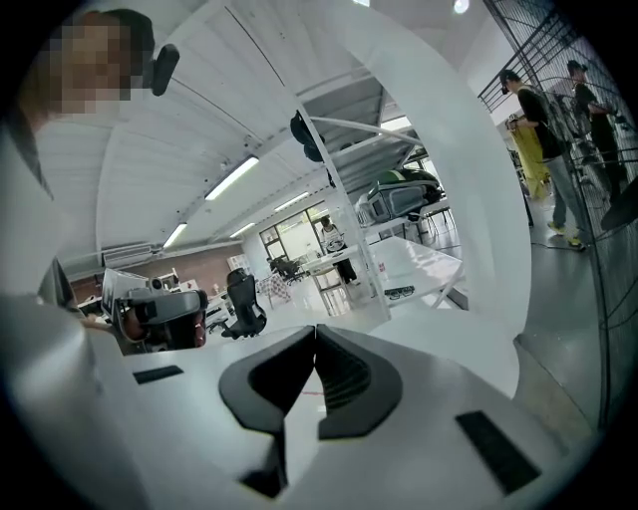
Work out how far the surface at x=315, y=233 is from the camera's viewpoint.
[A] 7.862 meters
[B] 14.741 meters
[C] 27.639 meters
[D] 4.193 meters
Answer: [D]
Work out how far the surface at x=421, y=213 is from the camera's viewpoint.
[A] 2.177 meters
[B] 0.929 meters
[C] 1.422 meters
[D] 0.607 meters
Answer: [D]
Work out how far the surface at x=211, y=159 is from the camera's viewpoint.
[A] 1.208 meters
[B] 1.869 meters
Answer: [B]
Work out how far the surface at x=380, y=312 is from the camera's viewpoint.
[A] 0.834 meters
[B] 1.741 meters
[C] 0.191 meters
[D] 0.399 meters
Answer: [B]
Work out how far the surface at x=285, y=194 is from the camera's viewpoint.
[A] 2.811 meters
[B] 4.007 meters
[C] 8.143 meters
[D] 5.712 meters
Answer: [B]
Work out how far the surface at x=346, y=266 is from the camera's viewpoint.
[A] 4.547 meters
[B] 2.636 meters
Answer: [B]
